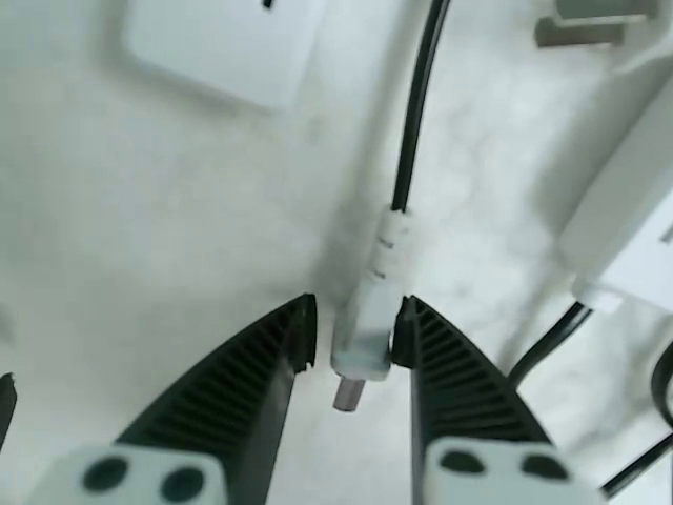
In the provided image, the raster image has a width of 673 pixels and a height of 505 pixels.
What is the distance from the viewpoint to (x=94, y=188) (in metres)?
0.111

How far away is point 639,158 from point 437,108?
0.137 ft

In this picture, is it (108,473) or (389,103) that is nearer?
(108,473)

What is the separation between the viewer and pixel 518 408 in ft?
0.286

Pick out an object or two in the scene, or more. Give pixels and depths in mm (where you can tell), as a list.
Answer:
- white outlet block [226,43]: 82 mm
- small white two-prong plug [367,327]: 117 mm
- black cable [417,105]

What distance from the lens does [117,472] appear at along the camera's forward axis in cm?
7.2

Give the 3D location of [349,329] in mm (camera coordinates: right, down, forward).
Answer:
(1, 19, 119)

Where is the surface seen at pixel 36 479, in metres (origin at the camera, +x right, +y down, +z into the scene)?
(-0.107, 0.078, 0.162)

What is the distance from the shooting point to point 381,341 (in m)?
0.118

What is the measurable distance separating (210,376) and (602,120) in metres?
0.100

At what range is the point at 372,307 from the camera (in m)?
0.115

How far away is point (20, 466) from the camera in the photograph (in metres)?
0.158

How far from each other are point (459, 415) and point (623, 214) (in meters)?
0.052

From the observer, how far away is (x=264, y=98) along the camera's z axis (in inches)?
3.39

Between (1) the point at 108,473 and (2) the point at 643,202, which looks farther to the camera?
(2) the point at 643,202

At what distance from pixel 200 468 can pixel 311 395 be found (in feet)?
0.237

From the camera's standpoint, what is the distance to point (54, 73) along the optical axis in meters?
0.099

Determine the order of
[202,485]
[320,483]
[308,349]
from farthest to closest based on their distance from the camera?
[320,483] → [308,349] → [202,485]
